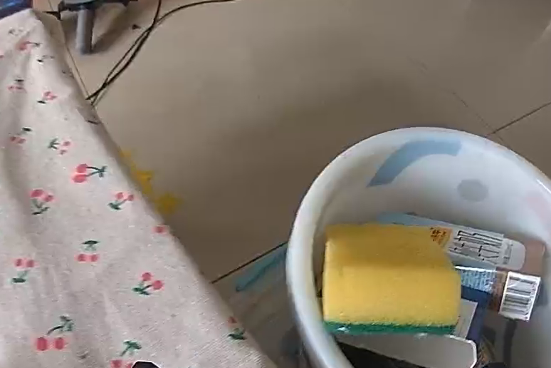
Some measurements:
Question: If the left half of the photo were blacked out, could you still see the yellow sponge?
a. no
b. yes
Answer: b. yes

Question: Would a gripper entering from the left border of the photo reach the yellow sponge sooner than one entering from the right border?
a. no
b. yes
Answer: a. no

